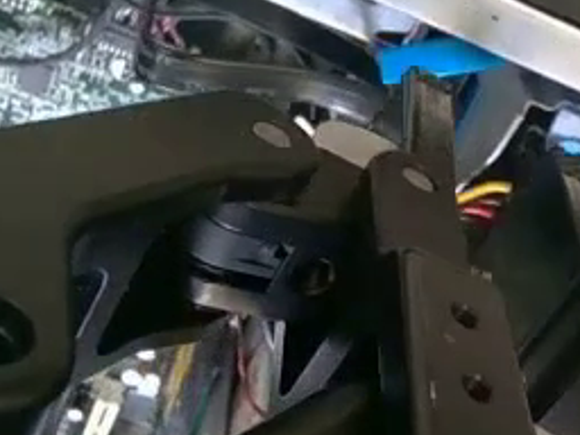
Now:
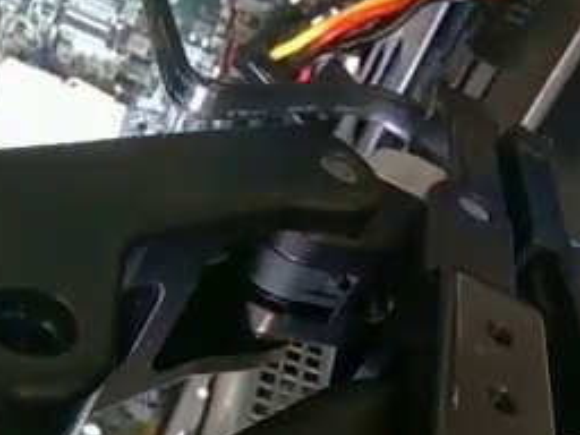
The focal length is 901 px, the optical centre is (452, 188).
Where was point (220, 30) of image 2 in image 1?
hidden
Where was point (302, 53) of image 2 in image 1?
hidden
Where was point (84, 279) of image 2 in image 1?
on the gripper
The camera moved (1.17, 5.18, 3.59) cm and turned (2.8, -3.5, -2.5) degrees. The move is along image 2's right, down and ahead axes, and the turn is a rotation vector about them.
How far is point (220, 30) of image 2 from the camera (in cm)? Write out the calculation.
Same point in image 1: hidden, so can't triangulate
Estimated depth ≈ 30.8 cm
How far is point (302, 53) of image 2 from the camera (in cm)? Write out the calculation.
Same point in image 1: hidden, so can't triangulate
Estimated depth ≈ 16.2 cm
